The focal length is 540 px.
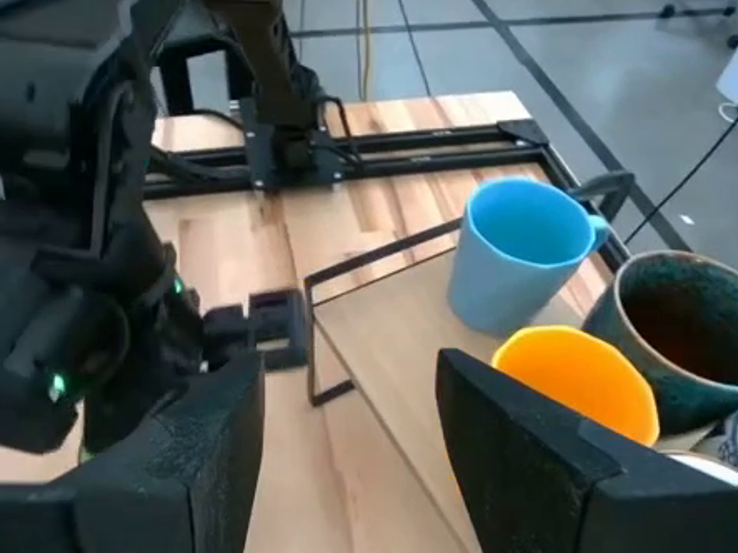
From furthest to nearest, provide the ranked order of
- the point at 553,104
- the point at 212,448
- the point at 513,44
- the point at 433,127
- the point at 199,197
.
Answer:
1. the point at 513,44
2. the point at 553,104
3. the point at 433,127
4. the point at 199,197
5. the point at 212,448

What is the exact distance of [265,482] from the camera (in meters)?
0.492

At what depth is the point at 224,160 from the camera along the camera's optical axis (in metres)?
0.756

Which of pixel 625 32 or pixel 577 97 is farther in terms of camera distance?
pixel 625 32

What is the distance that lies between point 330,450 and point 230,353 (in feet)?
0.799

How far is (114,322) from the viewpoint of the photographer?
227mm

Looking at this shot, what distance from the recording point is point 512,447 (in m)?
0.079

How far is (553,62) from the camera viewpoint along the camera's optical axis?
2.831 metres

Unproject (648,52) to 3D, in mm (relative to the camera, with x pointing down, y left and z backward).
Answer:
(-1163, -1436, -2974)

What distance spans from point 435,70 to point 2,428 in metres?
2.732

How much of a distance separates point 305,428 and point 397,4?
3.101 m

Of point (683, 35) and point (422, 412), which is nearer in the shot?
point (422, 412)

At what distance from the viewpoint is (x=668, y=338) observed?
383mm

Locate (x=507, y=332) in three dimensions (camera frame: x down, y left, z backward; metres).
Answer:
(0.044, -0.107, -0.442)

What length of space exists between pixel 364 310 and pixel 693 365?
229 mm

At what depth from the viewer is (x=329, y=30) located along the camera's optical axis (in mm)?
2747

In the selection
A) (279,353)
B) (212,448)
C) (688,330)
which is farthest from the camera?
(688,330)

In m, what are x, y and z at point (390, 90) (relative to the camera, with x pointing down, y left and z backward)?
(-0.850, -0.090, -2.501)

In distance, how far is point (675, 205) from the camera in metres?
2.160

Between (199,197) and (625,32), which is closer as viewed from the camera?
(199,197)

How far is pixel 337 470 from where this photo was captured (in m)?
0.508

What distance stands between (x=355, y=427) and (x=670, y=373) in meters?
0.302

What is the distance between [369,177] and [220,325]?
0.503 m
